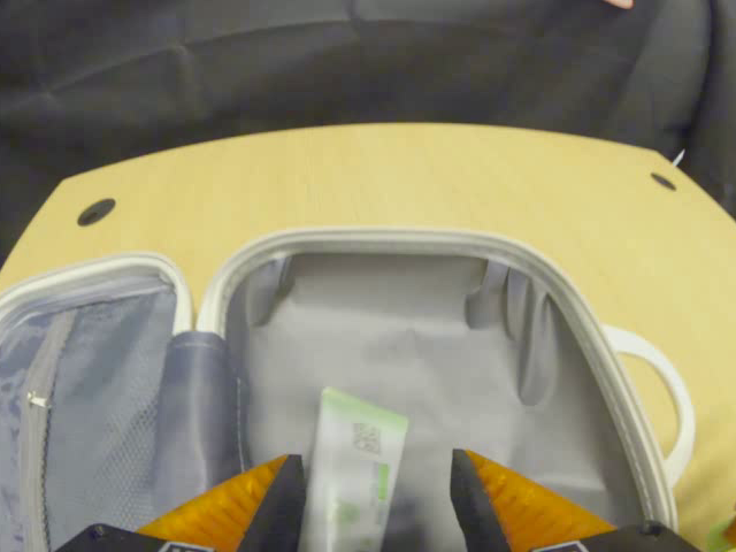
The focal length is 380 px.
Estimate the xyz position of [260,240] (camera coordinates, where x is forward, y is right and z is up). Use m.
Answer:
(0.261, -0.078, 0.030)

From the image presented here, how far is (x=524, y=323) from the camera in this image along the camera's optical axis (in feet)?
0.890

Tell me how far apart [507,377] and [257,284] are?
208 millimetres

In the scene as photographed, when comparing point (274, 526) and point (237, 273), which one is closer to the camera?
point (274, 526)

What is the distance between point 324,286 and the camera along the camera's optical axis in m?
0.285

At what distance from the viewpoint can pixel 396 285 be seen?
0.939 feet

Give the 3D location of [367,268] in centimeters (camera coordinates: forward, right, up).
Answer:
(28.1, 0.0, 0.7)

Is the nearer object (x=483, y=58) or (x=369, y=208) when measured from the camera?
(x=369, y=208)

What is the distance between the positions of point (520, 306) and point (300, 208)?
0.882 ft

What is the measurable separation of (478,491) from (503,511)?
1.5 centimetres

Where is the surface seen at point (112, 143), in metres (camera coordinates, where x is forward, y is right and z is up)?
(0.679, -0.615, 0.385)

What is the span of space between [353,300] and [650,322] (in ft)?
1.056

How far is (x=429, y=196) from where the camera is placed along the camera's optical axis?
455 mm

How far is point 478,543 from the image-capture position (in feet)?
0.248

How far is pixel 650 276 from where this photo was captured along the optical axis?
368mm

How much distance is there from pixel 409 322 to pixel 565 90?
867 millimetres

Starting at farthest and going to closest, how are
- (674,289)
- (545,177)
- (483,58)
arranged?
1. (483,58)
2. (545,177)
3. (674,289)

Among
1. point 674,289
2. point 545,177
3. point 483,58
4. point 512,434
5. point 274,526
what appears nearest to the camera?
point 274,526

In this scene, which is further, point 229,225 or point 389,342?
point 229,225

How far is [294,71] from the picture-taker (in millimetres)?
671

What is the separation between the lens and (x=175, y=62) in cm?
58.1

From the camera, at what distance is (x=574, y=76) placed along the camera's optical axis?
693 millimetres

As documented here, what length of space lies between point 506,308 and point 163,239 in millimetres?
363
